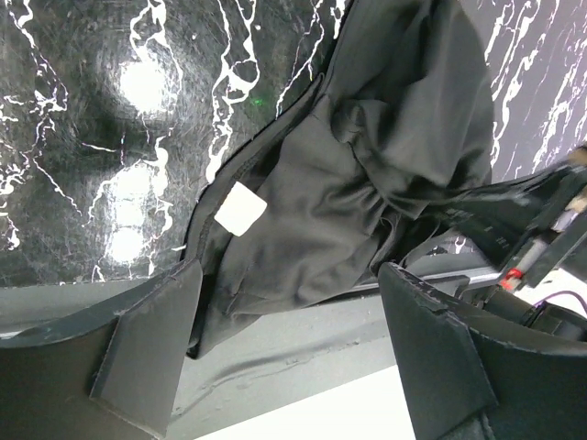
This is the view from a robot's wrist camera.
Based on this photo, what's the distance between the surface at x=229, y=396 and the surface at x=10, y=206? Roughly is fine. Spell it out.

twenty-three centimetres

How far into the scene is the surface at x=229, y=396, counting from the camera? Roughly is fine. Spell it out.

thirty-one centimetres

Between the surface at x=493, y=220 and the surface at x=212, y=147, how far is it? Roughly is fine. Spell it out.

twenty-one centimetres

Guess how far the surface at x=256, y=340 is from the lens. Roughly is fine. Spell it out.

thirty-one centimetres

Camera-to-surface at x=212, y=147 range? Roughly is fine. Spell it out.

twenty-two centimetres

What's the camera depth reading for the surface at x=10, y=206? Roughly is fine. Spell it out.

seventeen centimetres

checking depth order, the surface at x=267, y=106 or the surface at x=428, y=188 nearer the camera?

the surface at x=267, y=106

